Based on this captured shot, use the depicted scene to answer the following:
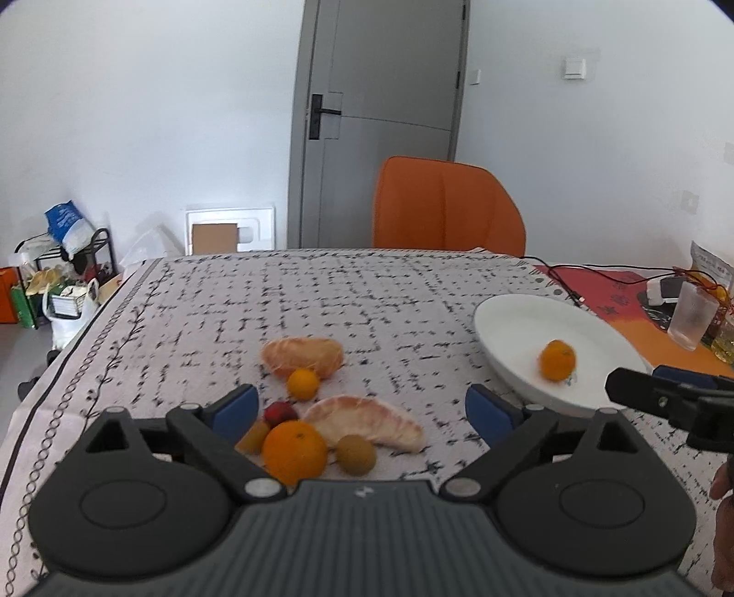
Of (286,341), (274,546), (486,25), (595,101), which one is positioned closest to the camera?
(274,546)

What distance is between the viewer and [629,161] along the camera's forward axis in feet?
2.363

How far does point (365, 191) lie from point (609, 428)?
5.770 feet

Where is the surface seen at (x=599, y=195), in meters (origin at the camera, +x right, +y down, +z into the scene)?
(0.759, -0.359, 0.867)

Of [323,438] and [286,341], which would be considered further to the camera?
[286,341]

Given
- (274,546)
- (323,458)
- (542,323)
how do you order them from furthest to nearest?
(542,323)
(323,458)
(274,546)

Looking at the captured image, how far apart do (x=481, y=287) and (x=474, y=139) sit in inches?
54.43

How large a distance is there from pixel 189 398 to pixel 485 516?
25.1 cm

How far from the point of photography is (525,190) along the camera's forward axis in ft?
4.037

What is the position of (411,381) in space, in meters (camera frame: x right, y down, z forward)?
(0.041, 0.065, 0.293)

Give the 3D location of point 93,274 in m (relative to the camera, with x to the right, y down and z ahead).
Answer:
(-1.390, -0.165, 1.340)

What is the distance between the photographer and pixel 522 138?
1.192 metres

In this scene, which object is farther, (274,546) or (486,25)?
(486,25)

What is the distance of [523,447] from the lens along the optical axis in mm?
71

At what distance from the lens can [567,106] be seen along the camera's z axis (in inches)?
35.82

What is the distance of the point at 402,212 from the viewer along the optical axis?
2.551 feet

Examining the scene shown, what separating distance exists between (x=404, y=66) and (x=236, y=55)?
0.843 m

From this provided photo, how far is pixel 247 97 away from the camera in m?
1.348

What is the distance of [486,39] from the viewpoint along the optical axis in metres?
1.248

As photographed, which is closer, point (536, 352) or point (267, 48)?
point (536, 352)

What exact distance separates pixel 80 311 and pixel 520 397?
1.661 meters

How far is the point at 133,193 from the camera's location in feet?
4.594

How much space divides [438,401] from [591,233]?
1.000 meters
